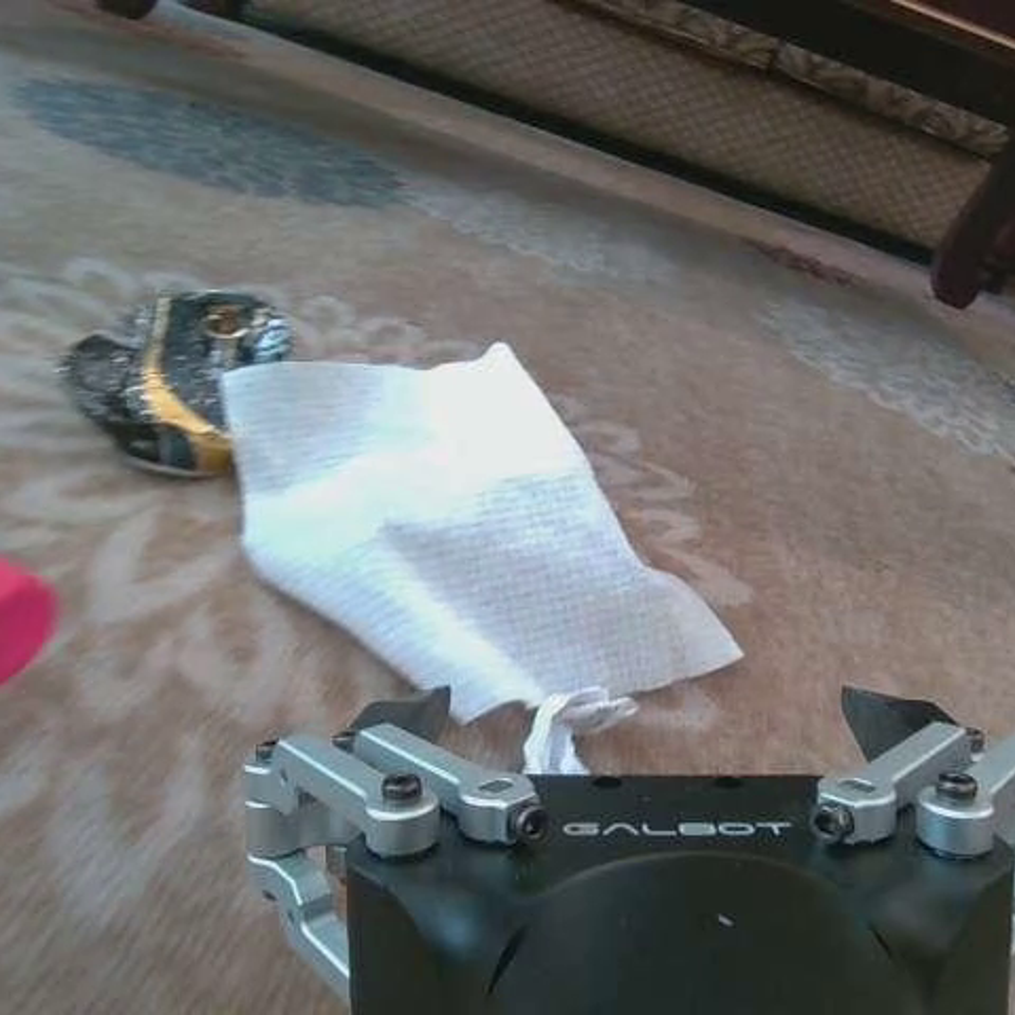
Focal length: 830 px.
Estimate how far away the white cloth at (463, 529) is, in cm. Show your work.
Physical size ≈ 11.2 cm
Edge pixels: (341, 624), (577, 442)
Apparent size = √((577 − 341)² + (624 − 442)²) = 298 px
Depth = focal length × physical size / apparent size = 830 × 11.2 / 298 = 31.2 cm
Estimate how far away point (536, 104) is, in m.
1.79
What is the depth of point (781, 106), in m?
1.75
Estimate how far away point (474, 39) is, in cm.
172.7
